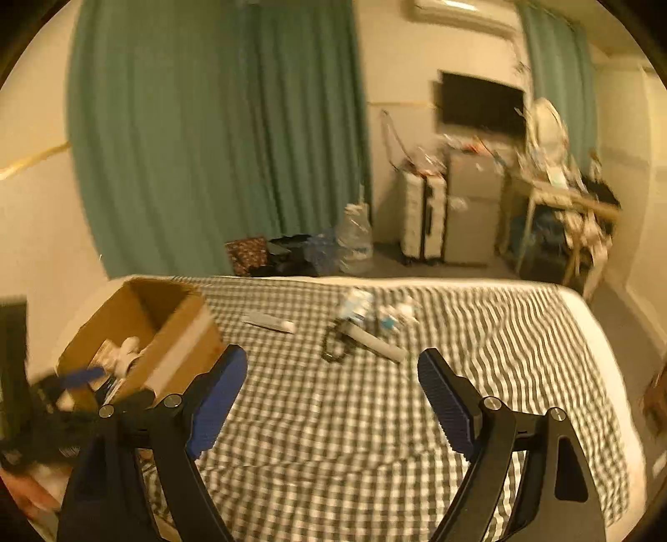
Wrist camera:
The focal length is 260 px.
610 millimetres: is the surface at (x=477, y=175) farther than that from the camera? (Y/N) Y.
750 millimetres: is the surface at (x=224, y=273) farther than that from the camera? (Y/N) Y.
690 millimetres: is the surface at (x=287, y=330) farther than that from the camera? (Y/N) N.
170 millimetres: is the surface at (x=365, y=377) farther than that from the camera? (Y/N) Y.
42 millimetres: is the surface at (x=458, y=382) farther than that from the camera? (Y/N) Y.
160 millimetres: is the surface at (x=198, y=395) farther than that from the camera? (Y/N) N.
